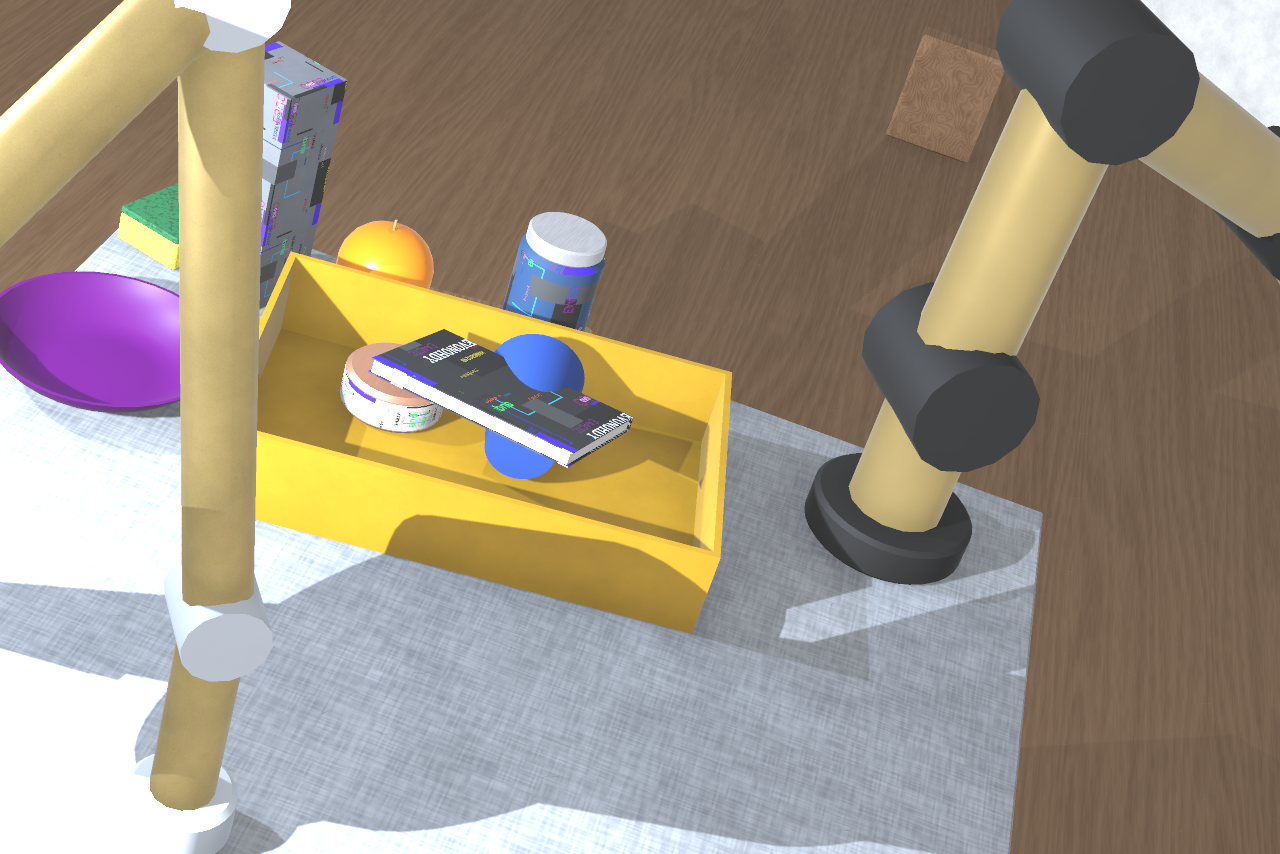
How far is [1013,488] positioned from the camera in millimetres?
3171

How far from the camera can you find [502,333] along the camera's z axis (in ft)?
5.590

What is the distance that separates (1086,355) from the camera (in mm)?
3595

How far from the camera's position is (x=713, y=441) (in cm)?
167.1

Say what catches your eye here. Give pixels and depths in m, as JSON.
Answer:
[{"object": "bowl", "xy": [93, 340], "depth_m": 1.629}]

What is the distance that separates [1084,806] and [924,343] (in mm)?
1200

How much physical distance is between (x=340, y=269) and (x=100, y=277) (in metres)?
0.193

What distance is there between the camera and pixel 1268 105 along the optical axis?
450.1 cm

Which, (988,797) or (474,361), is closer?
(988,797)

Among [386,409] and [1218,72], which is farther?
[1218,72]

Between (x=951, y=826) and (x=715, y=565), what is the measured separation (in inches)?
9.90

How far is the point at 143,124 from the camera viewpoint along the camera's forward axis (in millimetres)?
3357

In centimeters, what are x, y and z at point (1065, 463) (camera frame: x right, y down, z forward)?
(68.3, 5.9, 327.5)

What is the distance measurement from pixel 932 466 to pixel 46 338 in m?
0.710

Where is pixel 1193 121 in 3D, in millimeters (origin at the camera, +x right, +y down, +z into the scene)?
(420, -232, 1547)

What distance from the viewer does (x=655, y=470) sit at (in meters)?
1.696

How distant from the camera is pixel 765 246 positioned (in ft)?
11.814
